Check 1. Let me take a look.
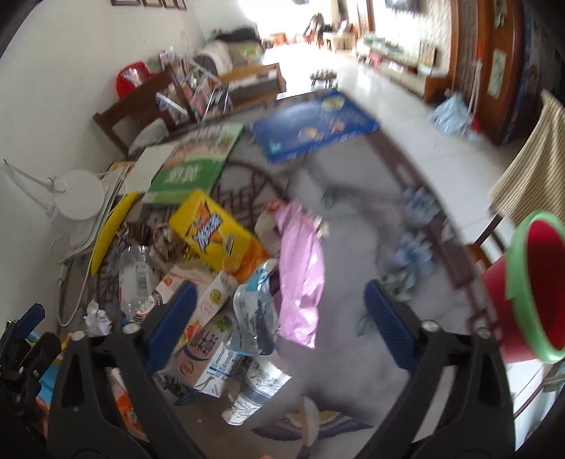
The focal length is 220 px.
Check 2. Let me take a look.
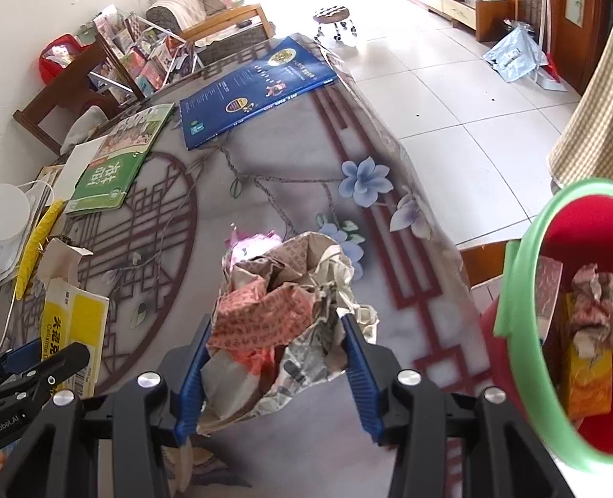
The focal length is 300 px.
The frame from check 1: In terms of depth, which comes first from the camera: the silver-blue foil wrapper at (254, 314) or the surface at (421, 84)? silver-blue foil wrapper at (254, 314)
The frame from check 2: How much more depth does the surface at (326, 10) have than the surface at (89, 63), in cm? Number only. 119.6
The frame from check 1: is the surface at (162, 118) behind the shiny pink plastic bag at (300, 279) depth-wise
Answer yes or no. Yes
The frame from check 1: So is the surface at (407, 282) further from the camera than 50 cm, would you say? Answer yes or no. No
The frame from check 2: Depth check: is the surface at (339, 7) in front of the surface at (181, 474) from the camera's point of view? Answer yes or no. No
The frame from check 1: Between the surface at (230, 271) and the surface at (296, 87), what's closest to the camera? surface at (230, 271)
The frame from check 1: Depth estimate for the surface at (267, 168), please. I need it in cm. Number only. 39.4
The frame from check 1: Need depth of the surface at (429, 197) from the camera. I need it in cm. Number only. 28.6
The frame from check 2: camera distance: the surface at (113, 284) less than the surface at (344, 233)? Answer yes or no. No
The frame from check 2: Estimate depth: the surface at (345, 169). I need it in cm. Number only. 32.2
